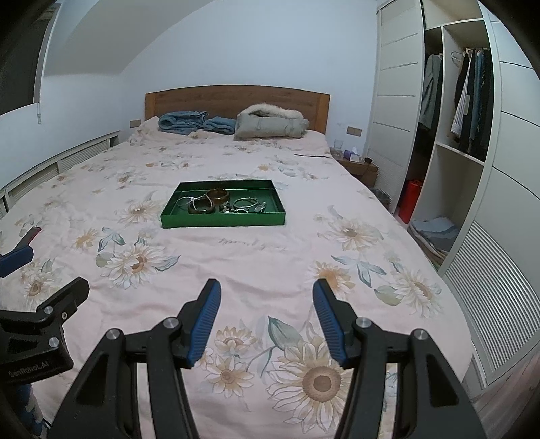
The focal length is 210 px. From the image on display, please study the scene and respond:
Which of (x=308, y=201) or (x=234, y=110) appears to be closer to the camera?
(x=308, y=201)

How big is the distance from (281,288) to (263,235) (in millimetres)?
152

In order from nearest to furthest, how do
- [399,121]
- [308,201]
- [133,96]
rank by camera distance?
[308,201] < [399,121] < [133,96]

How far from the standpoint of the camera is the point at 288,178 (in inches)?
30.80

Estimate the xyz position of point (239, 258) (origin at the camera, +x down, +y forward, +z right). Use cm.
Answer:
(5.9, 38.4, -5.2)

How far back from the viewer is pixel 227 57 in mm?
1443

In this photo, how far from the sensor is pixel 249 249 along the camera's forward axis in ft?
1.340

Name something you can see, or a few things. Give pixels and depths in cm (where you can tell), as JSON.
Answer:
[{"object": "green tray", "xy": [222, 220], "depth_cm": 46.6}, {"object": "bedside table", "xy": [358, 165], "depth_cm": 161.9}, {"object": "open wardrobe", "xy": [469, 111]}]

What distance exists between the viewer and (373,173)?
1.643 meters

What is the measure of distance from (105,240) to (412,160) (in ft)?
5.774

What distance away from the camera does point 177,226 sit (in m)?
0.454

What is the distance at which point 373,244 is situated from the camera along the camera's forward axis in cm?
44.7

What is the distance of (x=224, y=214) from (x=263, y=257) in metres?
0.142

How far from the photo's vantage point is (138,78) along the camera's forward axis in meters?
1.460

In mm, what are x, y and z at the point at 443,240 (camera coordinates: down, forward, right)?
(89, 1029, 1194)

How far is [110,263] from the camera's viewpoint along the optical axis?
0.320 meters

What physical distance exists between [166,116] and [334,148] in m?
1.524

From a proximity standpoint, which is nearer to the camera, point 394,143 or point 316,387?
point 316,387
